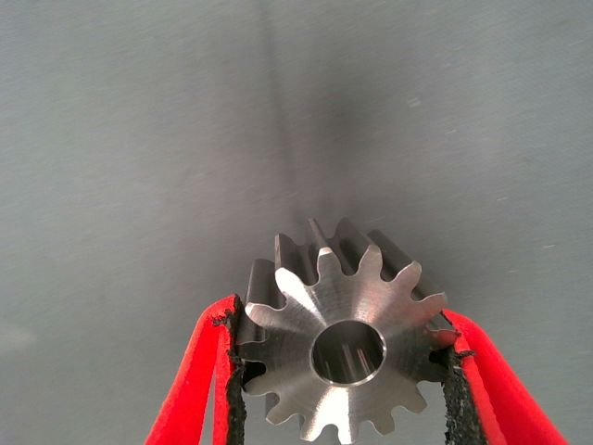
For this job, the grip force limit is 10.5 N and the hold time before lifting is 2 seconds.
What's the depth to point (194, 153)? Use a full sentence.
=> In camera coordinates, point (194, 153) has a depth of 5.0 inches.
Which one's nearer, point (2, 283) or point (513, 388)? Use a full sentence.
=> Measured from the camera, the closer of point (2, 283) and point (513, 388) is point (513, 388).
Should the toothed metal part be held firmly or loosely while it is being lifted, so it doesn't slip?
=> Firmly
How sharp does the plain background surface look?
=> Soft and slightly blurry
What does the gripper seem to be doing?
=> Grasping a metal gear
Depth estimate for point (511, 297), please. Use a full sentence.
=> The distance between the camera and point (511, 297) comes out to 5.9 inches.
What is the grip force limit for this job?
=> 10.5 N
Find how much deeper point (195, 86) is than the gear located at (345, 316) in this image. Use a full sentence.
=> Compared with the gear located at (345, 316), point (195, 86) is farther from the lens by 1.7 inches.
